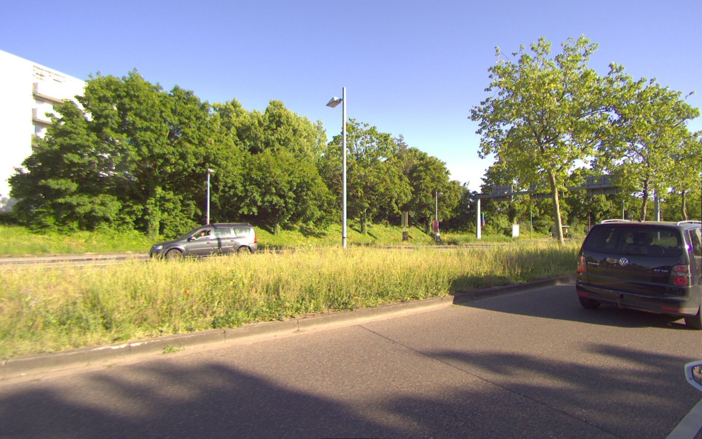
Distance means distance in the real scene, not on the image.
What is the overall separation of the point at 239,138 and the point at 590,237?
44.0m

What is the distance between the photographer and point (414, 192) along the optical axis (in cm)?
4544

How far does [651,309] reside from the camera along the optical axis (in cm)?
499

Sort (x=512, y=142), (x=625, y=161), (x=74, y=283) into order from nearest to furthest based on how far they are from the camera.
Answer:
1. (x=74, y=283)
2. (x=512, y=142)
3. (x=625, y=161)

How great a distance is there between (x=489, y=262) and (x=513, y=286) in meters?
1.14

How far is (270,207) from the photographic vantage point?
3614 centimetres

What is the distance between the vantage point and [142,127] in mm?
25238

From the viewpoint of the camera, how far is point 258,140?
1733 inches

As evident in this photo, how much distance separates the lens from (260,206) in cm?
3681

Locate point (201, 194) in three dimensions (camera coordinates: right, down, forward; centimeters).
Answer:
(-1448, -249, 3419)

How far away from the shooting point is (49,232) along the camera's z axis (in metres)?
26.2

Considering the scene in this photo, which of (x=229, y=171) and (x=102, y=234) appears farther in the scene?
(x=229, y=171)

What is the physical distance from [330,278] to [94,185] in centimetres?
2919

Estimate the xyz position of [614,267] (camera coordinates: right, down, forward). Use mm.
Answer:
(3828, 635, 5293)

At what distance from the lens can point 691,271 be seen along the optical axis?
532 cm

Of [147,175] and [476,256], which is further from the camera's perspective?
[147,175]

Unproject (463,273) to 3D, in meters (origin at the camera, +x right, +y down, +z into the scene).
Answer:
(2.39, 1.06, 7.84)

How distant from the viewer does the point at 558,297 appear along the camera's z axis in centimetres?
613

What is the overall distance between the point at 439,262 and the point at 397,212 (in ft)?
132

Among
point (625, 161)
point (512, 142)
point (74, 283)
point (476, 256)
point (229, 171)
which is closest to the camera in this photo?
point (74, 283)

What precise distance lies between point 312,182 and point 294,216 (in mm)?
6805

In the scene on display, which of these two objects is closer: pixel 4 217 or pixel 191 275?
pixel 191 275

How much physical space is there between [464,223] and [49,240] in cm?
5502
